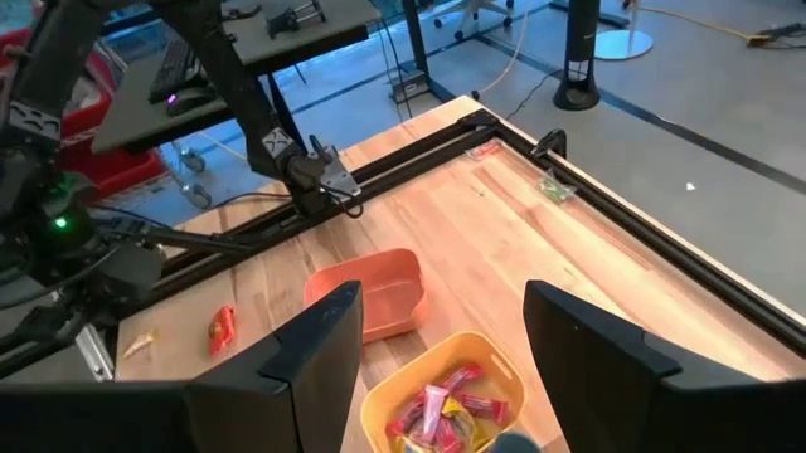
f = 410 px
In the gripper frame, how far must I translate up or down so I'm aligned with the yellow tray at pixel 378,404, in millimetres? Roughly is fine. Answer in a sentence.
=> Measured in the wrist cam image, the yellow tray at pixel 378,404's vertical distance from the end effector's aim line is 269 millimeters down.
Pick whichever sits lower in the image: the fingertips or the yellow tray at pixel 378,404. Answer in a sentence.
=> In the image, the yellow tray at pixel 378,404 appears lower than the fingertips.
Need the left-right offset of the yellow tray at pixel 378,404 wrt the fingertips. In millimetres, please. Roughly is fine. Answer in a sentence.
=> The horizontal offset in the image from the tool tip to the yellow tray at pixel 378,404 is 44 millimeters to the left.
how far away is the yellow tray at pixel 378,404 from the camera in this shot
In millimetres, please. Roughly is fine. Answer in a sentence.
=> The distance from the camera to the yellow tray at pixel 378,404 comes out to 429 millimeters.
